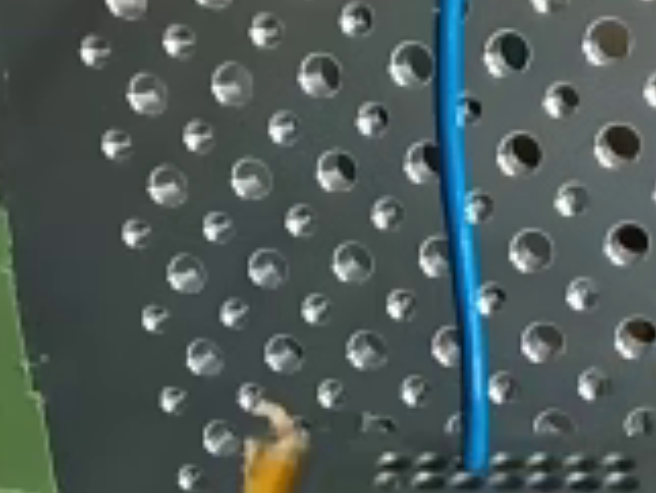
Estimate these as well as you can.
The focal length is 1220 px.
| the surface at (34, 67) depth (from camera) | 28.2 centimetres. |
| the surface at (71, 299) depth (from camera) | 29.4 centimetres. |
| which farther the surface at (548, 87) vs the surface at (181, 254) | The surface at (181, 254). |
